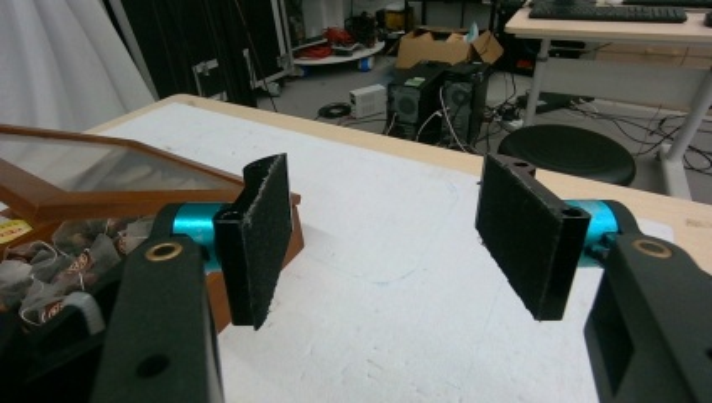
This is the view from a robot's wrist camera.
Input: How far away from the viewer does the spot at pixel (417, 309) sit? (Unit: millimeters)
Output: 292
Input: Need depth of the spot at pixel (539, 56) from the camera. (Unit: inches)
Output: 60.6
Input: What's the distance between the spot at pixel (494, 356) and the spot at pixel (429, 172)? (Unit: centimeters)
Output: 24.3
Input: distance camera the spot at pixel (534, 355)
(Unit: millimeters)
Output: 256
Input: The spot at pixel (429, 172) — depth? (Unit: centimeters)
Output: 45.1
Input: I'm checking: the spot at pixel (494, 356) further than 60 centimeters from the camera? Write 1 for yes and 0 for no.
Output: 0
